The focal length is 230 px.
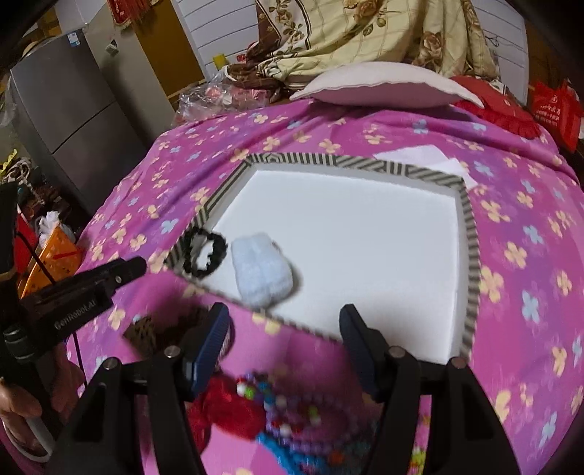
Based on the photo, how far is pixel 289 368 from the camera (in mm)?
180

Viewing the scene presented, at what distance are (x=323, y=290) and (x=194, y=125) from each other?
775 millimetres

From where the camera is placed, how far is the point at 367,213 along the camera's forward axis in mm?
253

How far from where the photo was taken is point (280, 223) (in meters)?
0.28

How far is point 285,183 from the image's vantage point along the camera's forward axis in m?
0.33

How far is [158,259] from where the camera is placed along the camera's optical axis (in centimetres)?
30.1

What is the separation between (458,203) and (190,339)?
30.8 cm

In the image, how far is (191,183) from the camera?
15.55 inches

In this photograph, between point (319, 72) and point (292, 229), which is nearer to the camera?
point (292, 229)

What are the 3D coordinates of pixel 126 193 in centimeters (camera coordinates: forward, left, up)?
(52.8, 45.7, 16.6)

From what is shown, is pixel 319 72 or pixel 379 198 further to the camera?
pixel 319 72

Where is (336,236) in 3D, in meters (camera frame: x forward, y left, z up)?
(0.247, -0.062, 0.015)

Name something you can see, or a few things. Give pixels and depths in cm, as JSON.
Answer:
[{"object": "tray", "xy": [471, 234], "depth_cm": 16.8}]

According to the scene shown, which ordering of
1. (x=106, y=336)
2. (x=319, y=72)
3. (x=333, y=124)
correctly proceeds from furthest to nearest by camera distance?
(x=319, y=72), (x=333, y=124), (x=106, y=336)

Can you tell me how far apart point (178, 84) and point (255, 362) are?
1477 mm

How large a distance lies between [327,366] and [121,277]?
0.19 meters

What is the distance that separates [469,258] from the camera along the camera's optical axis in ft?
0.53

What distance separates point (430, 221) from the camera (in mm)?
221
